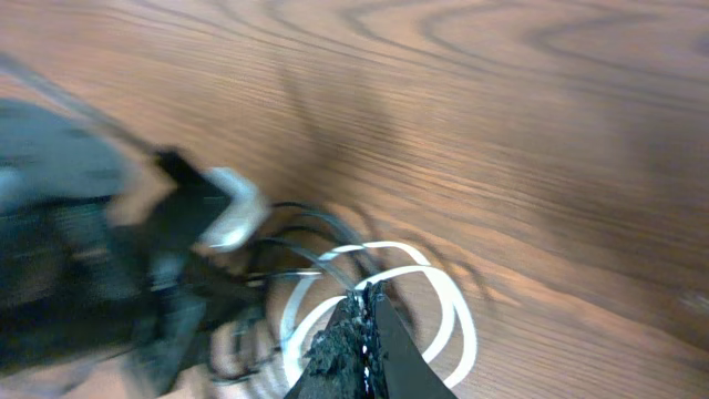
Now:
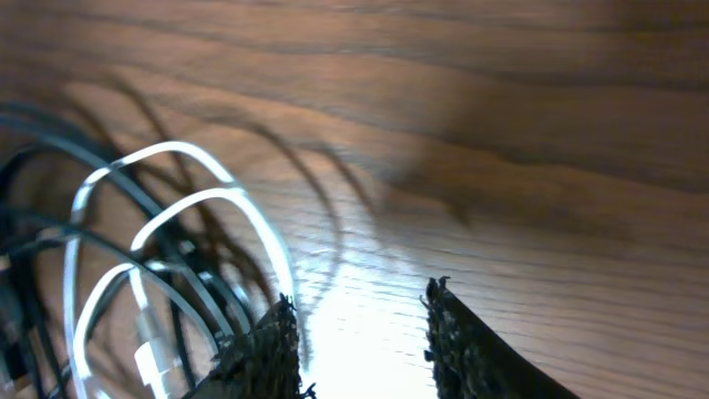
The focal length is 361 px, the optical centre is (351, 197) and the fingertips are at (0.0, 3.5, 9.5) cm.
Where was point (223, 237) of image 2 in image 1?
[399, 297]
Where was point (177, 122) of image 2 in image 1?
[386, 235]
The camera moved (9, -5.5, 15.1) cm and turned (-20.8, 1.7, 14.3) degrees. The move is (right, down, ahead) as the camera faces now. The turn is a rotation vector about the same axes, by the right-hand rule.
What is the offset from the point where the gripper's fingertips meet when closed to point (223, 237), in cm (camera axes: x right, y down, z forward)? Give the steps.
Same point in image 1: (399, 297)
Lens distortion: small
Without the rotation = (399, 297) rotated by (20.8, -1.7, -14.3) degrees = (393, 151)
Disparity in x = 393 - 223 = 170 px
Pixels from centre = 393 - 351 = 42 px
Depth = (focal length * move right - pixels from centre * move ahead) / disparity = (361 * 9 - 42 * 15.1) / 170 = (3249 - 634.2) / 170 = 2614.8 / 170 = 15.4 cm
Right of the camera = (x - centre x) * depth / focal length = (223 - 351) * 15.4 / 361 = -5.5 cm
Down from the camera = (y - centre y) * depth / focal length = (237 - 197) * 15.4 / 361 = 1.7 cm
From the fingertips = (right, down, depth) - fingertips = (-5.5, 1.7, 15.4) - (0.0, 3.5, 9.5) = (-5.5, -1.8, 5.9) cm
Would closing now pinch that exact spot? no
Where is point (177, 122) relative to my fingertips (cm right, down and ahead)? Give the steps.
Same point in image 1: (386, 235)
Lens distortion: small
Without the rotation = (386, 235) rotated by (20.8, -1.7, -14.3) degrees = (368, 94)
Disparity in x = 368 - 177 = 191 px
Pixels from centre = 368 - 351 = 17 px
Depth = (focal length * move right - pixels from centre * move ahead) / disparity = (361 * 9 - 17 * 15.1) / 191 = (3249 - 256.7) / 191 = 2992.3 / 191 = 15.7 cm
Right of the camera = (x - centre x) * depth / focal length = (177 - 351) * 15.7 / 361 = -7.6 cm
Down from the camera = (y - centre y) * depth / focal length = (122 - 197) * 15.7 / 361 = -3.3 cm
From the fingertips = (right, down, depth) - fingertips = (-7.6, -3.3, 15.7) - (0.0, 3.5, 9.5) = (-7.6, -6.8, 6.2) cm
Would closing now pinch that exact spot? no
